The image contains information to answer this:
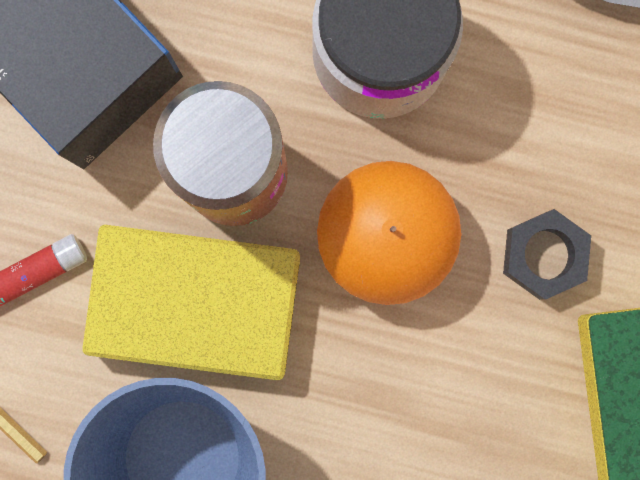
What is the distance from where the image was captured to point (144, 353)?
0.688 m

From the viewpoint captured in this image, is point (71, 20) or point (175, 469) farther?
point (175, 469)

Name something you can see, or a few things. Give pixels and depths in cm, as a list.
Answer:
- nut (572, 242): 70.1 cm

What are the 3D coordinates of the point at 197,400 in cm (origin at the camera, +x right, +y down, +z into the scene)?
(-5.9, 7.7, 69.1)

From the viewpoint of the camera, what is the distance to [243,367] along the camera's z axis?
0.688m

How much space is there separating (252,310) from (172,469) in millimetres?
92

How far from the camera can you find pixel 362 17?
63.0cm

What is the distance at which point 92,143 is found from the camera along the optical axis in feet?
2.250

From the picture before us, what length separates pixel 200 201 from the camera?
59.0cm

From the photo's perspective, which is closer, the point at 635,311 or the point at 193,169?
the point at 193,169

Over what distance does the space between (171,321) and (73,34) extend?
0.143 metres

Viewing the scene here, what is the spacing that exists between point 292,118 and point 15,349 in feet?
0.590

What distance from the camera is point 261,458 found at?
628 millimetres

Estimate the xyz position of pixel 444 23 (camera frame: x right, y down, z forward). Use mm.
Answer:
(54, -94, 630)

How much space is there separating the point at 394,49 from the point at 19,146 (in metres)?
0.208

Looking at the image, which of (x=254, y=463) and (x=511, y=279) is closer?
(x=254, y=463)

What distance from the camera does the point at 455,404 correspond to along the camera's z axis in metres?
0.718

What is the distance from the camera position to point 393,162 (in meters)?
0.683
